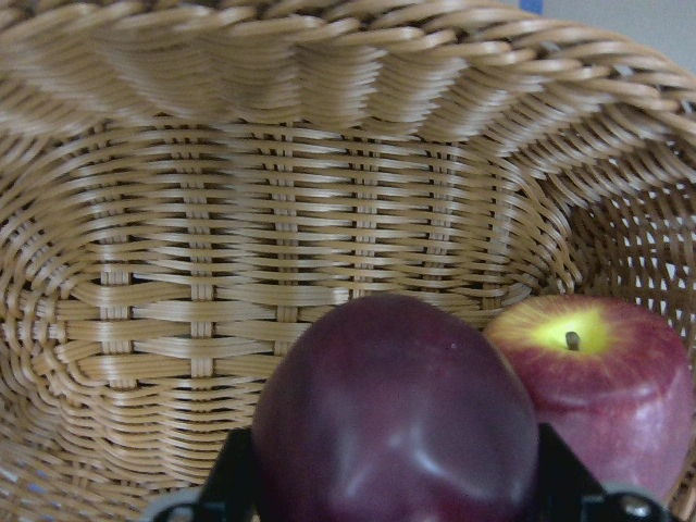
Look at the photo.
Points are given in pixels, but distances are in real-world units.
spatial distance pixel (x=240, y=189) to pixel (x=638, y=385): 16 cm
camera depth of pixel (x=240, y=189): 19 cm
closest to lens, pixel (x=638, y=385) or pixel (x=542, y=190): pixel (x=638, y=385)
